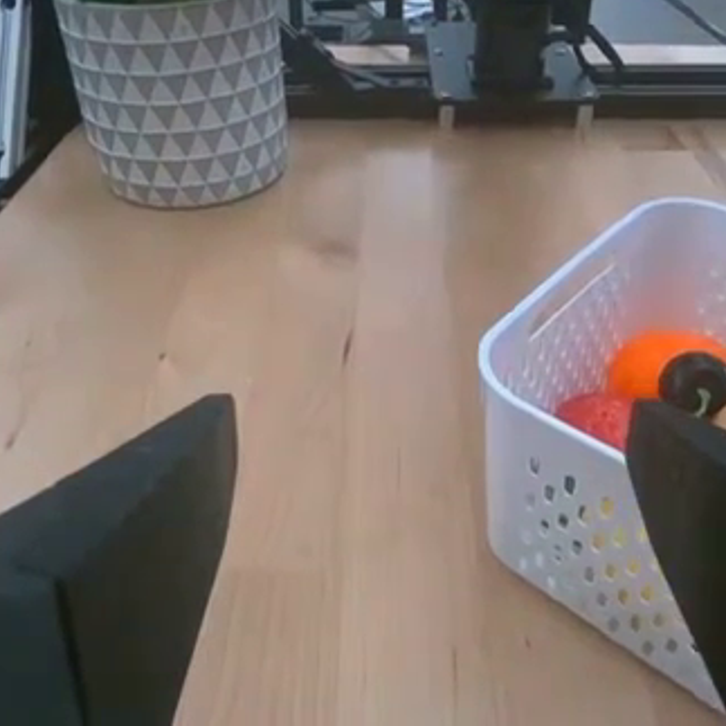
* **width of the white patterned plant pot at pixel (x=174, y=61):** 12 centimetres
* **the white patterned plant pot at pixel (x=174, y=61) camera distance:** 41 centimetres
